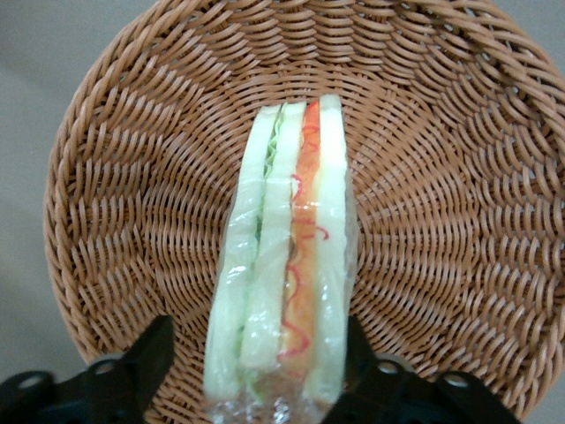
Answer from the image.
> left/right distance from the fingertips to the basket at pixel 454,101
right 10.5 cm
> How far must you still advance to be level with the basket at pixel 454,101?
4.1 cm
